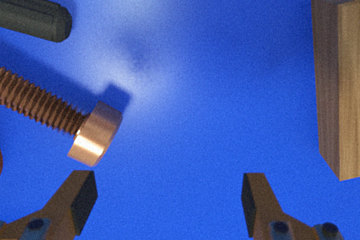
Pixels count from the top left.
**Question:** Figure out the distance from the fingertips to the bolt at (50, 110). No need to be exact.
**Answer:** 0.09 m

